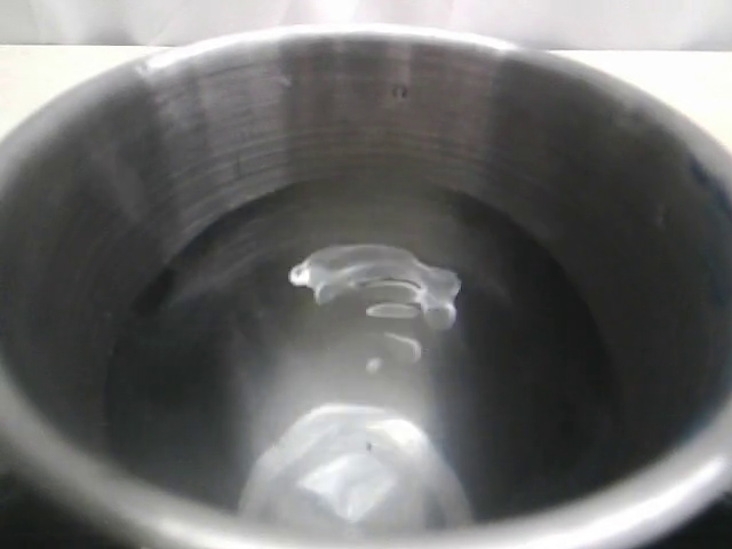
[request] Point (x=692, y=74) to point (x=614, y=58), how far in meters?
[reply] 0.049 meters.
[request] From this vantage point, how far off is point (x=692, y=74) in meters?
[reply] 0.372 meters.
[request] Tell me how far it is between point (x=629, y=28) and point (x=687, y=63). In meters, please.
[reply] 0.048 meters.
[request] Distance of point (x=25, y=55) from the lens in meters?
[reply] 0.362 meters.
